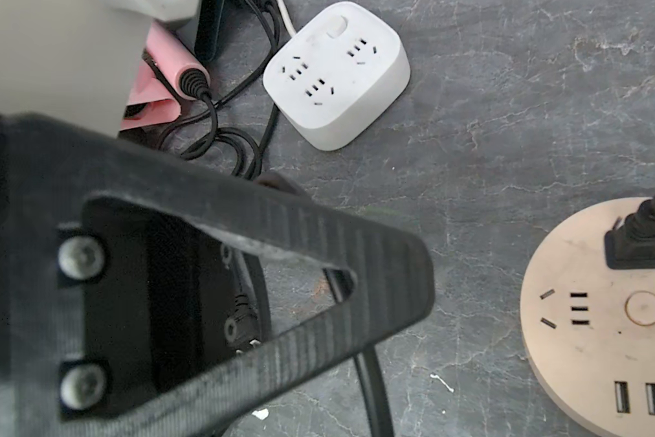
Question: To pick up the white square power strip, how wide is it across?
1. 6.8 cm
2. 9.9 cm
Answer: 2

Question: Is the black plug at <638, 240> nearer to the camera than the white square power strip, or the other way round?
1. the black plug
2. the white square power strip
Answer: 1

